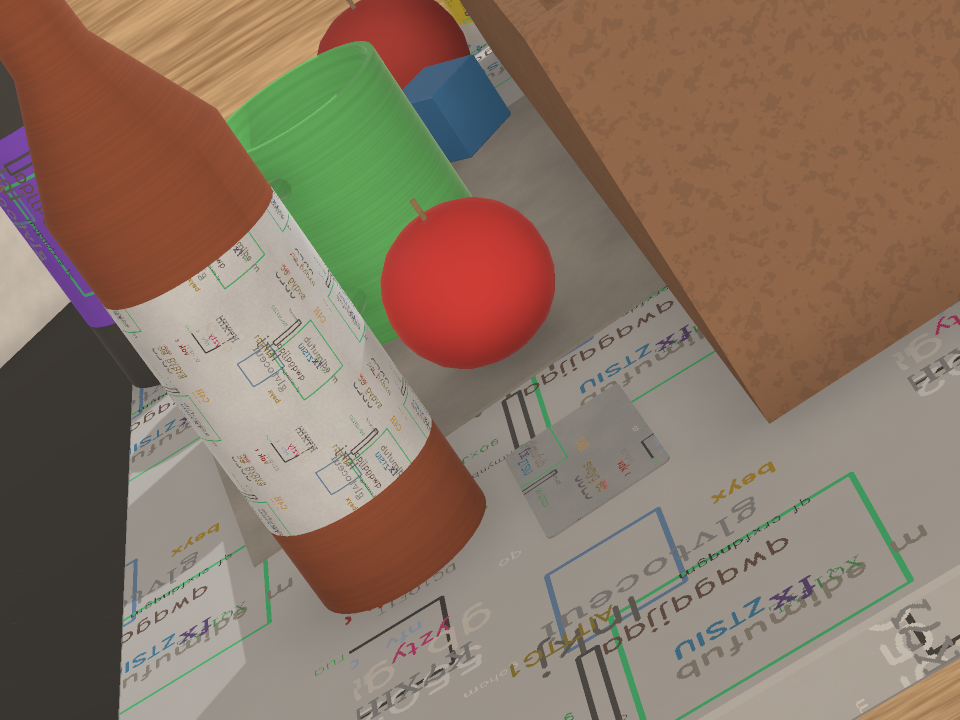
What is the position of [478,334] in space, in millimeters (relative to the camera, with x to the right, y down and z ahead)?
(-1, -11, 1132)

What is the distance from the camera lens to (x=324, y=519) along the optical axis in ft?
3.353

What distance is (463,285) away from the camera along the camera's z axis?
1.124 m

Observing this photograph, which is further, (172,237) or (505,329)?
(505,329)

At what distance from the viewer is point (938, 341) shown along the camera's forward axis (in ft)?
3.161

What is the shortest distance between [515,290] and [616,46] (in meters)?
0.219

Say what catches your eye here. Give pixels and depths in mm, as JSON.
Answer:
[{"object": "card", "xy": [585, 460], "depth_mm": 1041}]

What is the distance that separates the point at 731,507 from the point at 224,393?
7.54 inches

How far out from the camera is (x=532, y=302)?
3.731 feet

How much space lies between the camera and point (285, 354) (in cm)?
99.7

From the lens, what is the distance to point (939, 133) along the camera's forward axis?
957mm

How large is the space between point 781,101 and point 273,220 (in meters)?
0.191

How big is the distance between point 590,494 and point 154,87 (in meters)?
0.218

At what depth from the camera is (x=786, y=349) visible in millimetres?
975

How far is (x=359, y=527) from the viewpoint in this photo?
1023 millimetres

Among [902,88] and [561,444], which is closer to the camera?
[902,88]

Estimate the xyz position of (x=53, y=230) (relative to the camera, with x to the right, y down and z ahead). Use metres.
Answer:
(-0.154, -0.047, 0.990)

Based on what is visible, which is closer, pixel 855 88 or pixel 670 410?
pixel 855 88
